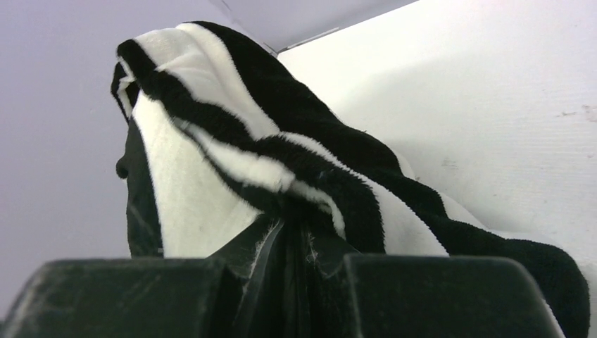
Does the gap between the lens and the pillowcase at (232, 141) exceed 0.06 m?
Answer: Yes
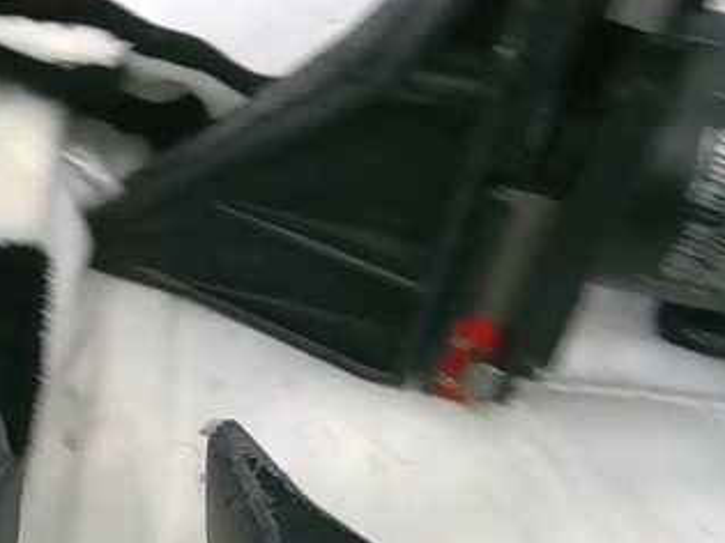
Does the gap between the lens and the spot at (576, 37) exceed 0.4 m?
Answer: No
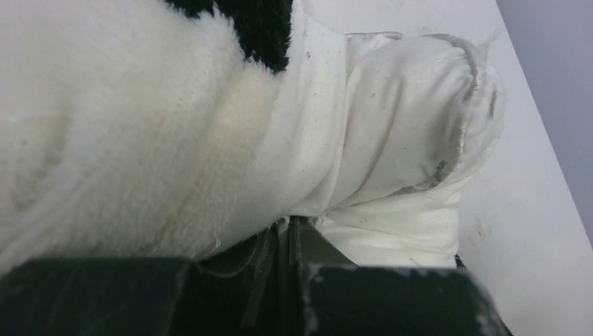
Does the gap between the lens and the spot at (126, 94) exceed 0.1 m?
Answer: No
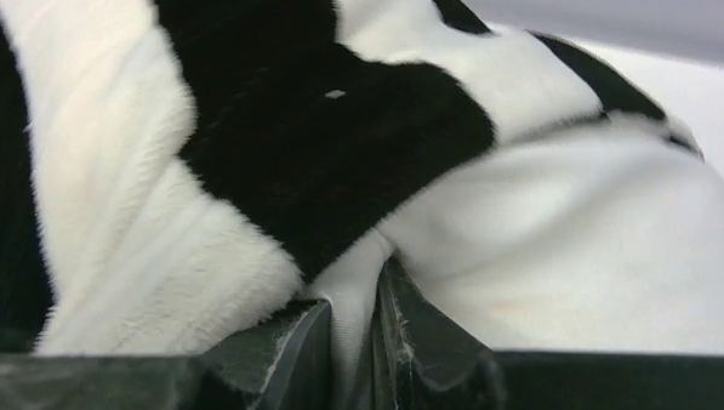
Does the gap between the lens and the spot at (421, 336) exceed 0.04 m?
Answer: Yes
